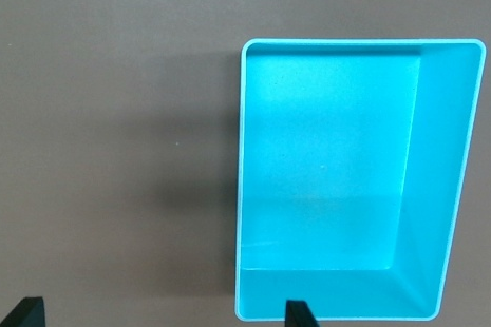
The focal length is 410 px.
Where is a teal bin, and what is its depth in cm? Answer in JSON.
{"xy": [356, 128], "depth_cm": 52.1}
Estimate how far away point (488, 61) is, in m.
0.50
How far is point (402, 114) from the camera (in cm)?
51.6
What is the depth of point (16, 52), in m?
0.50
